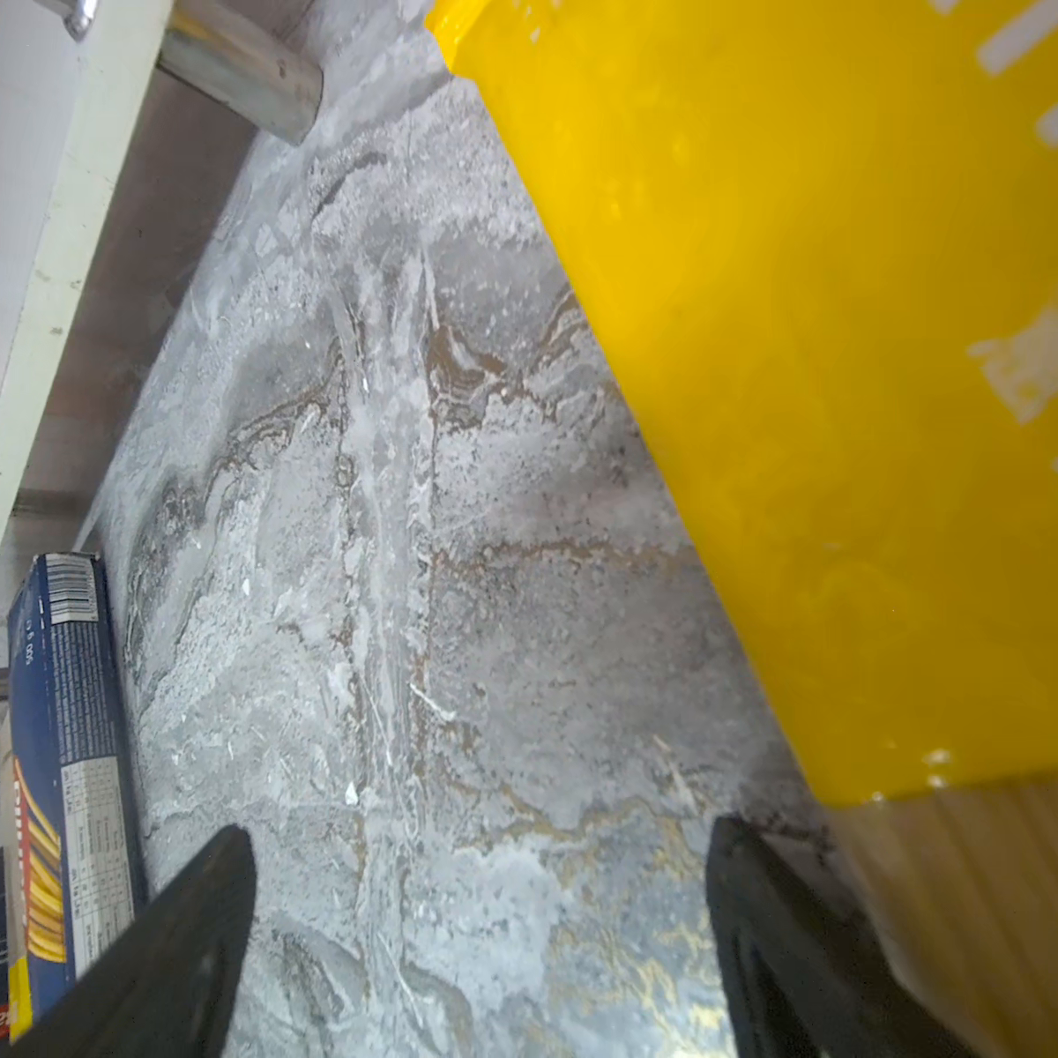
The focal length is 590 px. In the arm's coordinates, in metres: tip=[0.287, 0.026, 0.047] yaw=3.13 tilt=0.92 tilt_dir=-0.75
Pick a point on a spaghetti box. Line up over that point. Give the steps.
Spaghetti box: at (74, 806)
Spot straight below the gripper: (583, 797)
Error right in the picture ≈ -0.251 m
Error up in the picture ≈ -0.054 m
Picture right, in the arm's axes = (cos(yaw), sin(yaw)) = (cos(3.13), sin(3.13)) = (-1.000, 0.012)
Picture up, in the arm's axes = (-sin(yaw), cos(yaw)) = (-0.012, -1.000)
Move = error right × picture right + error up × picture up = -0.251 × (-1.000, 0.012) + (-0.054) × (-0.012, -1.000) = (0.252, 0.051) m
Goal = tip + move = (0.287, 0.026) + (0.252, 0.051) = (0.539, 0.077) m
Length of the move = √(0.252² + 0.051²) = 0.257 m
Lined up before moving (within 0.02 m)? 0.257 ≥ 0.02, so no
